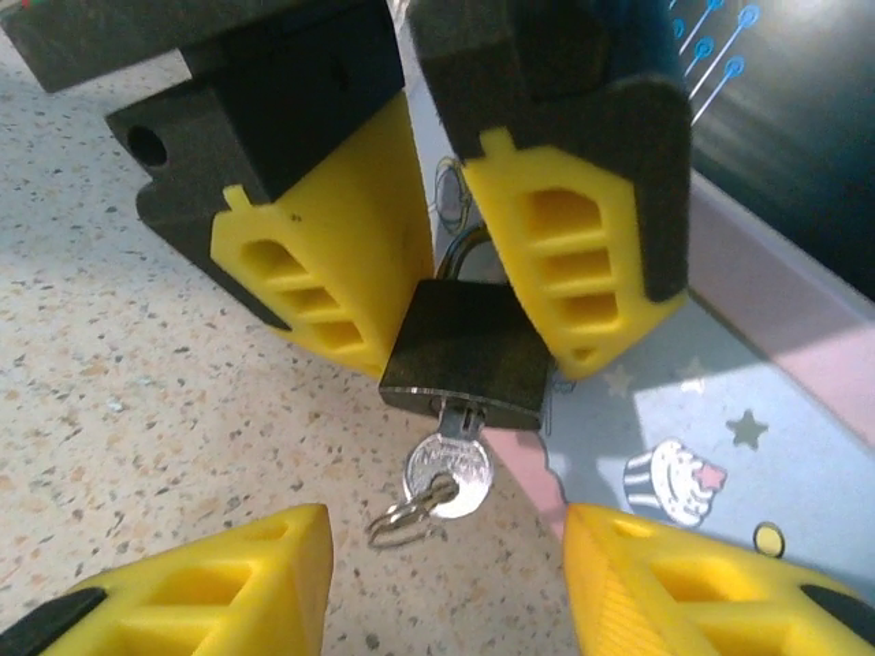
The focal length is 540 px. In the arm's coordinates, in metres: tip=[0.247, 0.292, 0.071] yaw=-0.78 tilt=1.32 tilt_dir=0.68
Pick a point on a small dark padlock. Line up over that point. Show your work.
Small dark padlock: at (469, 349)
Going straight down, the gripper lands at: (352, 644)
Gap right in the picture ≈ -0.003 m
Gap up in the picture ≈ 0.028 m
Picture right, in the arm's axes = (cos(yaw), sin(yaw)) = (cos(-0.78), sin(-0.78)) = (0.711, -0.703)
Picture up, in the arm's axes = (-sin(yaw), cos(yaw)) = (0.703, 0.711)
Move = gap right * picture right + gap up * picture up = -0.003 * (0.711, -0.703) + 0.028 * (0.703, 0.711) = (0.018, 0.022) m
New position = tip + move = (0.247, 0.292) + (0.018, 0.022) = (0.265, 0.314) m
Length of the move = sqrt(0.018^2 + 0.022^2) = 0.028 m
Already lined up (within 0.02 m)? 0.028 >= 0.02, so no
